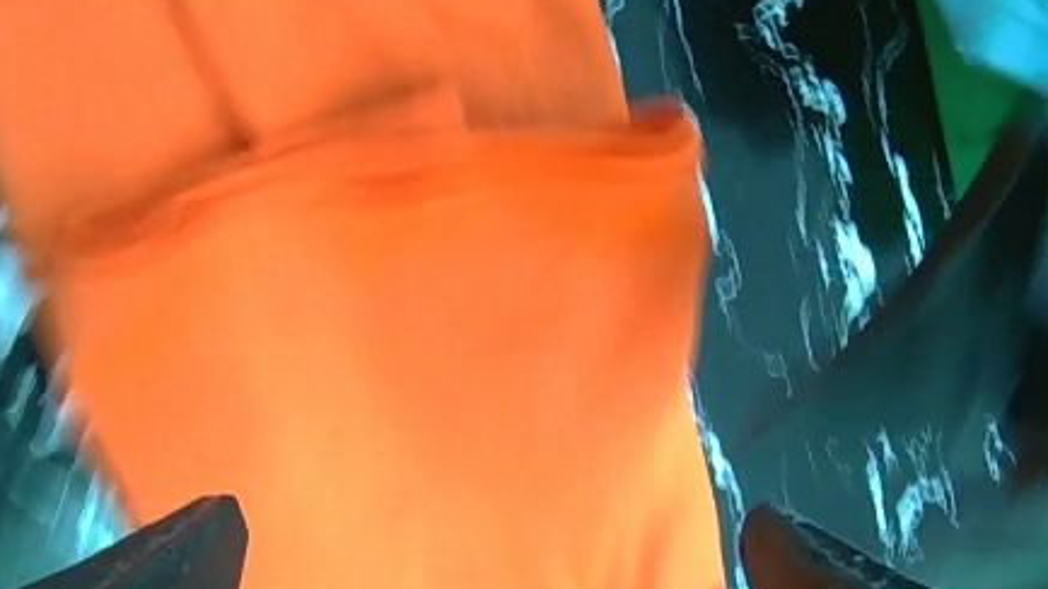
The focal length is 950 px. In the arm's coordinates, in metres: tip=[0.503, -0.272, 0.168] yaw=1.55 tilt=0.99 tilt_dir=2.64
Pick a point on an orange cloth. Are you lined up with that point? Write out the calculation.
Orange cloth: pixel (368, 254)
Going straight down, the gripper lands at: (197, 454)
Error right in the image ≈ 0.046 m
Error up in the image ≈ 0.058 m
Image right, in the arm's axes = (cos(yaw), sin(yaw)) = (cos(1.55), sin(1.55)) = (0.021, 1.000)
Image up, in the arm's axes = (-sin(yaw), cos(yaw)) = (-1.000, 0.021)
Move = error right × image right + error up × image up = 0.046 × (0.021, 1.000) + 0.058 × (-1.000, 0.021) = (-0.057, 0.047) m
New position = tip + move = (0.503, -0.272) + (-0.057, 0.047) = (0.446, -0.225) m
Distance to move = √((-0.057)² + 0.047²) = 0.074 m
Lined up (within 0.02 m)? 0.074 ≥ 0.02, so no
